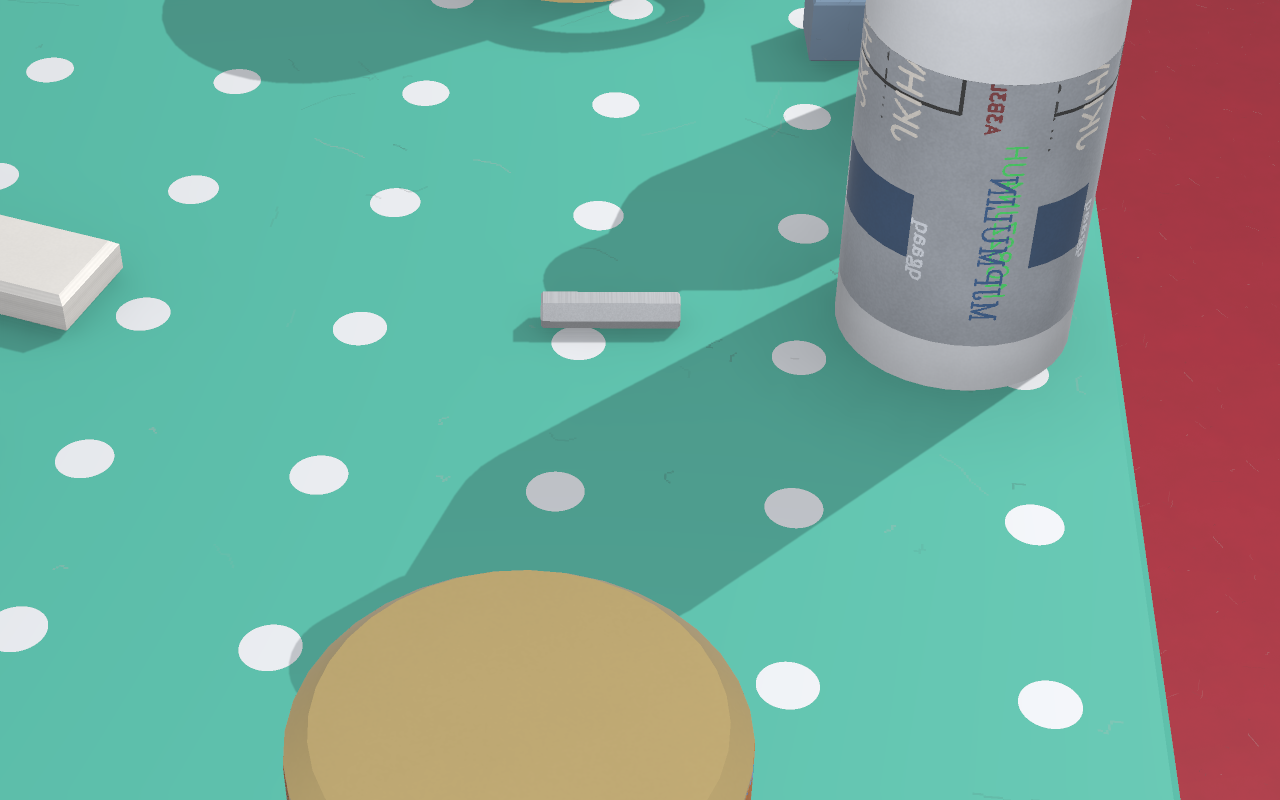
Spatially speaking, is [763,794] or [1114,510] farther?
[1114,510]

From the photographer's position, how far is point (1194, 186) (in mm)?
2280

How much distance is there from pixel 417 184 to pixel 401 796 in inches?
13.37

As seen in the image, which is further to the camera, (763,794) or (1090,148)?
(1090,148)

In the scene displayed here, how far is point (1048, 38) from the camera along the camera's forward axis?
0.514 meters

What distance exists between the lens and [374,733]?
1.124 ft

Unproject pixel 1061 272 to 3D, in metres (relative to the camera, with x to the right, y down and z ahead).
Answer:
(0.108, -0.033, 0.568)

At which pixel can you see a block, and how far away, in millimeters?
[833,29], 698 millimeters

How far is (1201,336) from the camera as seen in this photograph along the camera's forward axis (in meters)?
2.089

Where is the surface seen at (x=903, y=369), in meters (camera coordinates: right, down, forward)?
(0.069, -0.008, 0.583)

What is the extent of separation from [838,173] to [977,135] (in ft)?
0.422

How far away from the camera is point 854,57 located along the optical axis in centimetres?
70.5

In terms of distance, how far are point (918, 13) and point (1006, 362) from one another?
104 mm

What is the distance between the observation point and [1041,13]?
20.14 inches

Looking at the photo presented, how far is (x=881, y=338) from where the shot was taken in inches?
22.93

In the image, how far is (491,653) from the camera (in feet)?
1.168

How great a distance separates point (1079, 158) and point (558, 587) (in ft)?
0.763

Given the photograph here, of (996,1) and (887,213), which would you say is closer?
(996,1)
